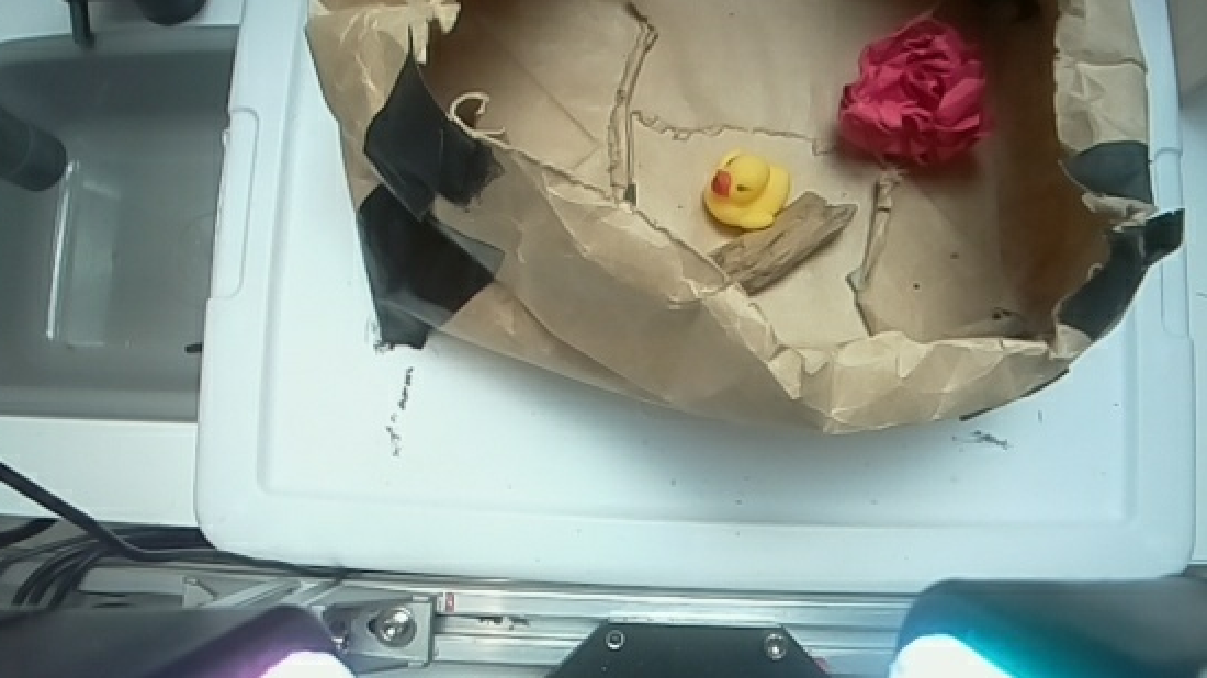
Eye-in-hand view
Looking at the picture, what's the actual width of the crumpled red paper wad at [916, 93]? ~5.1 centimetres
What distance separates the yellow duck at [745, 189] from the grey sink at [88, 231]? ~28.9 centimetres
